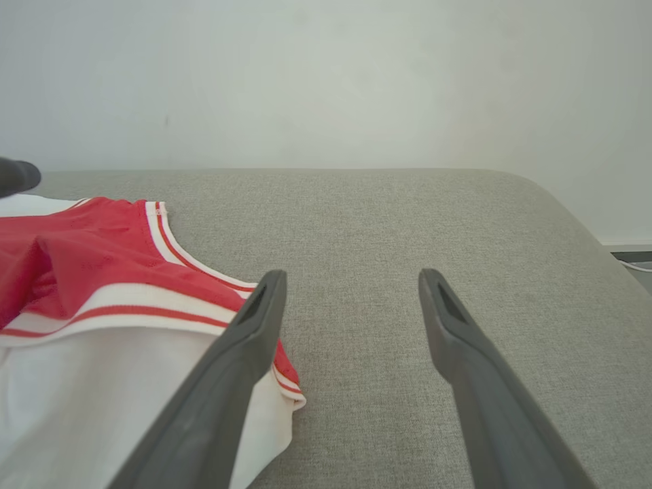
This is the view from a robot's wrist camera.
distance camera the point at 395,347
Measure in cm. 20.8
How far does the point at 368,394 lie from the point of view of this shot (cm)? 18.8
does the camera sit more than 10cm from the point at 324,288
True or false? True.
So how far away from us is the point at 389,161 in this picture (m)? 0.578
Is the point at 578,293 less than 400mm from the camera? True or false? True.
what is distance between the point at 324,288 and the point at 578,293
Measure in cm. 20.4
